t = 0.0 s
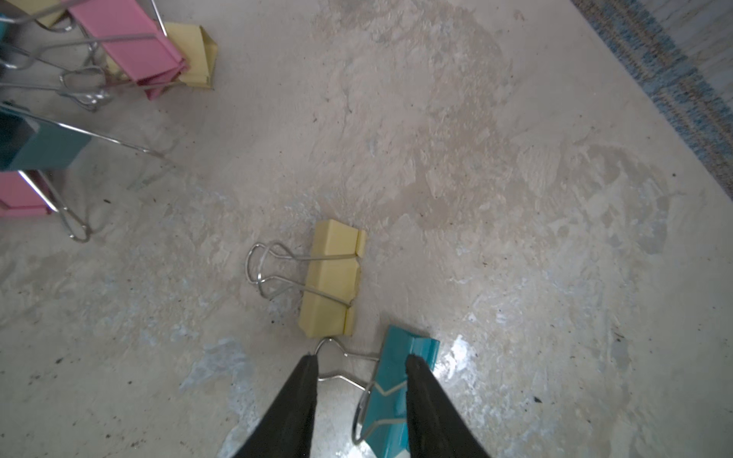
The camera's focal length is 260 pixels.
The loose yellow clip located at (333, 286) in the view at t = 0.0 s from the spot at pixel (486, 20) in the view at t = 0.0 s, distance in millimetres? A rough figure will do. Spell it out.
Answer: One hundred ninety-three millimetres
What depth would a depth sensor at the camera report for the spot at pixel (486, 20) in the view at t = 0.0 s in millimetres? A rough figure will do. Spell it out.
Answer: One hundred seventy-five millimetres
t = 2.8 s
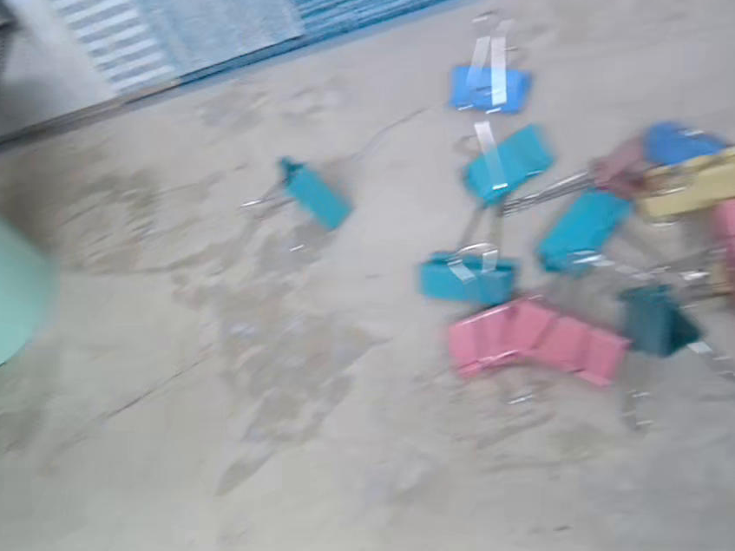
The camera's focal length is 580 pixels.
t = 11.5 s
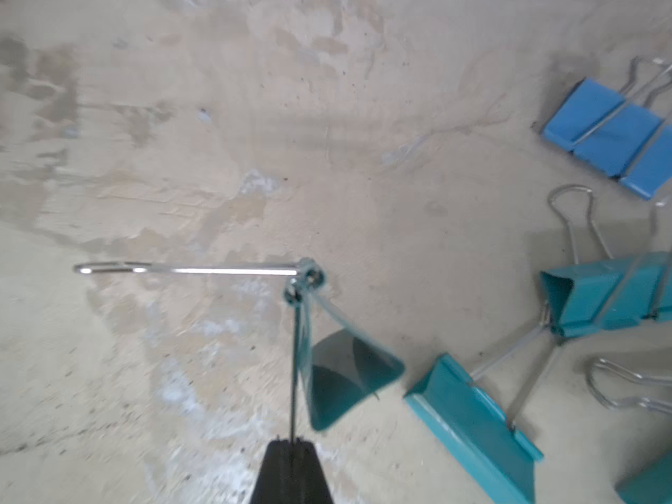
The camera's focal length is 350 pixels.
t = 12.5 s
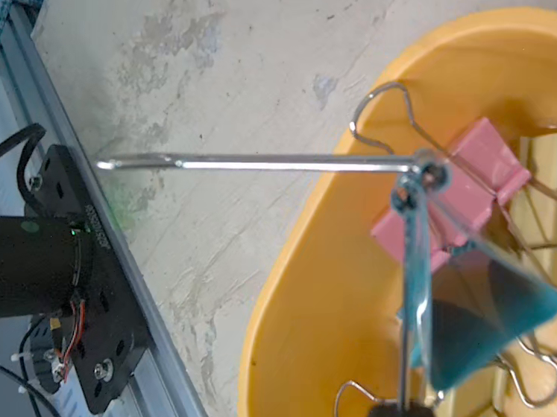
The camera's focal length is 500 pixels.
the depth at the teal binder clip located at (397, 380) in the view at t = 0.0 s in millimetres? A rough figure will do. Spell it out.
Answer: One hundred twenty-three millimetres
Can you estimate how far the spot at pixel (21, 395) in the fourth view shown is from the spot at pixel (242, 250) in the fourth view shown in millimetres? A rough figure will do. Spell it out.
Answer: Two hundred eighty-four millimetres
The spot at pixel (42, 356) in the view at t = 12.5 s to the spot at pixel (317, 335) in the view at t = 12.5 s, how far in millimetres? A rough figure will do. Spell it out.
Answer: Three hundred forty millimetres
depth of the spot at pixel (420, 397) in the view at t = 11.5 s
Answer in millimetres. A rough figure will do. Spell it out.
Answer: One hundred forty-four millimetres
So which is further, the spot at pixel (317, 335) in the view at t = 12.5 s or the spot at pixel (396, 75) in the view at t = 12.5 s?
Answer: The spot at pixel (317, 335) in the view at t = 12.5 s
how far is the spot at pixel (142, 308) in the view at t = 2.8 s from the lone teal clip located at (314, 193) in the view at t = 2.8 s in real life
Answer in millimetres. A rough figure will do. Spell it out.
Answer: One hundred fifty-two millimetres
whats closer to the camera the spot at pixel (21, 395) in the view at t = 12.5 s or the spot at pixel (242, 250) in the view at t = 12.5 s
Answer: The spot at pixel (242, 250) in the view at t = 12.5 s
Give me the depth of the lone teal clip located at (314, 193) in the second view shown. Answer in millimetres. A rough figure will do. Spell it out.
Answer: Three hundred seventy-two millimetres
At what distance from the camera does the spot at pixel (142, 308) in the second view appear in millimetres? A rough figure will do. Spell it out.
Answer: Four hundred fifteen millimetres
